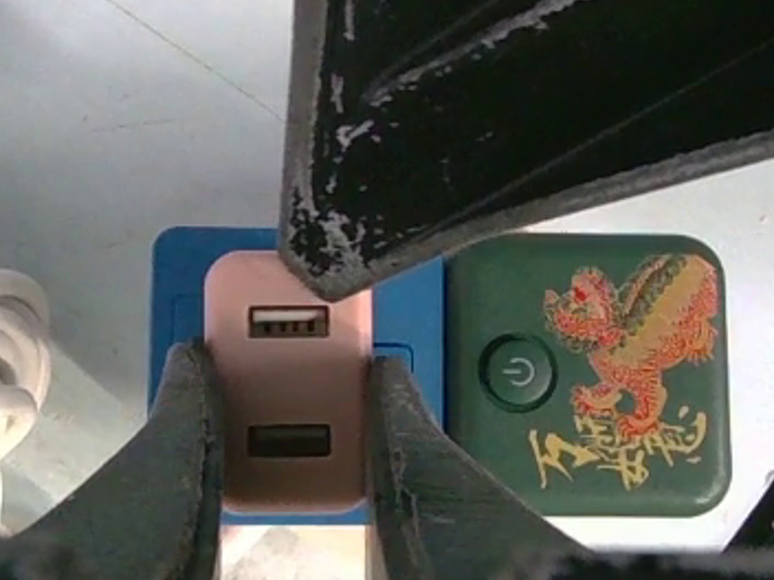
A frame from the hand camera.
> From the viewpoint of someone looking out from the camera, is the green cube socket @ (585, 315) on their right or left?
right
> If the arm picks up objects in order from the right of the image to the left, which does it grab first, the blue cube socket @ (410, 299) or the green cube socket @ (585, 315)?
the green cube socket
